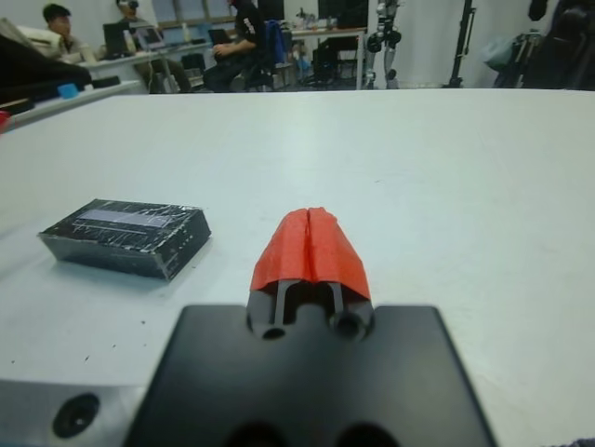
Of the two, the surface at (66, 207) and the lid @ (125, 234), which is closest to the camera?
It's the lid @ (125, 234).
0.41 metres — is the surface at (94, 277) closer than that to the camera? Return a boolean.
true
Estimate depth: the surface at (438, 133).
Around 36.3 centimetres.
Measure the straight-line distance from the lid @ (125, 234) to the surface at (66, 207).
I get 15.3 centimetres.
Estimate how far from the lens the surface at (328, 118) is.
Its depth is about 45.0 centimetres.
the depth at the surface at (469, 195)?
Close to 24.0 centimetres.
